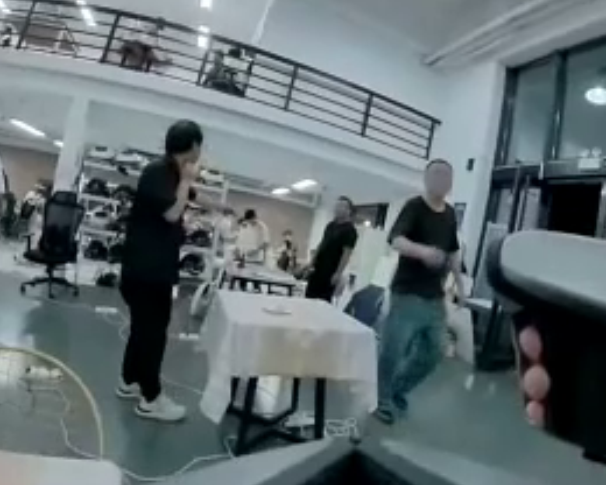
From where the picture was taken, the point at <159, 229> is about 1.8 m away.
The point at <71, 308> lies at a distance from the point at <159, 229> of about 2.3 m.
The point at <283, 71> lies at roughly 4.7 m from the camera.
Comparing how far the point at <392, 85> and the point at <369, 346> are from the camera, the nearer is the point at <369, 346>.
